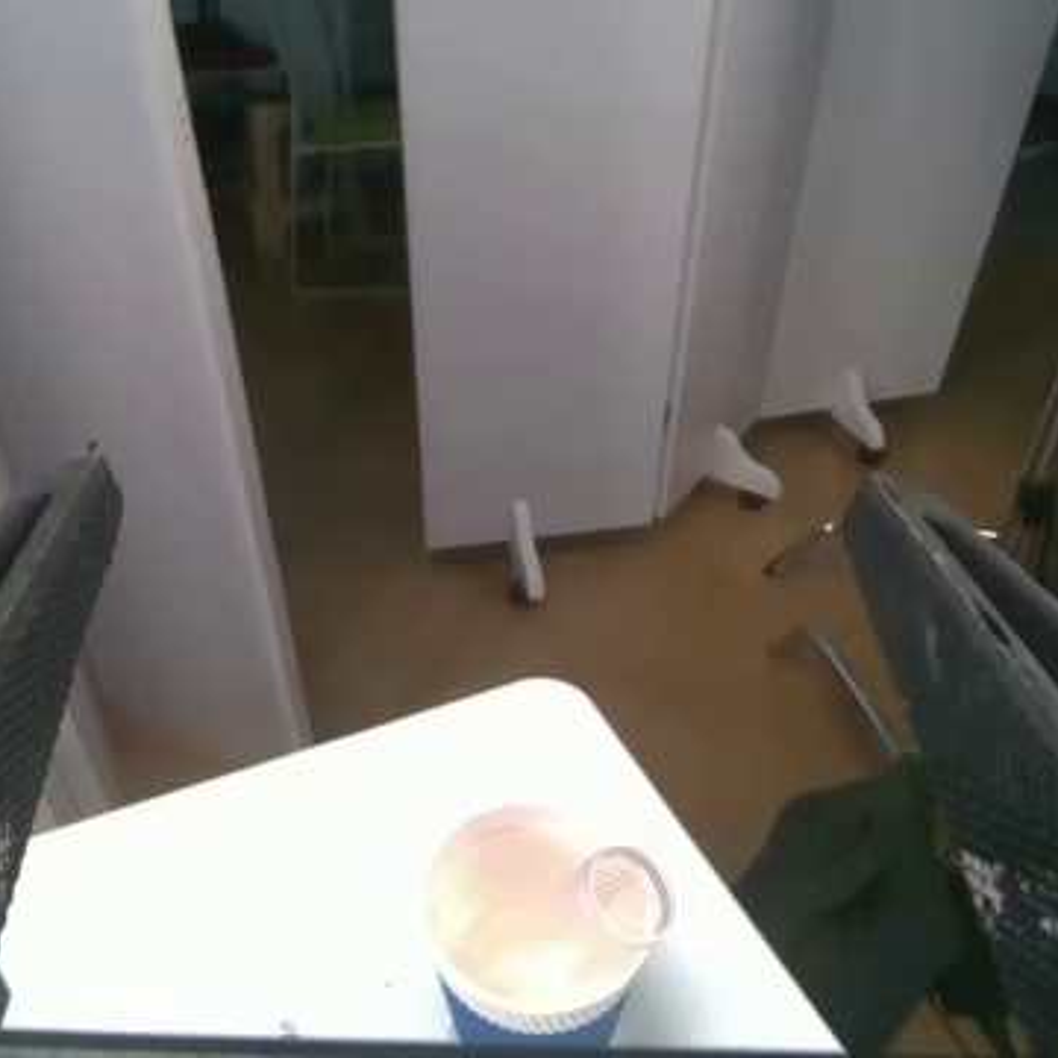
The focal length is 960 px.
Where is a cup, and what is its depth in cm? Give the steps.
Location: (548, 900)
Edges: (427, 925), (668, 925)
Size in pixels = 668 - 427 = 241 px
Actual size ≈ 7.5 cm
Distance = focal length · actual size / size in pixels = 960 · 7.5 / 241 = 29.9 cm
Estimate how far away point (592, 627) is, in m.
1.523
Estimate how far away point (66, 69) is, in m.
0.797
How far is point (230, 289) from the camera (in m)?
2.577
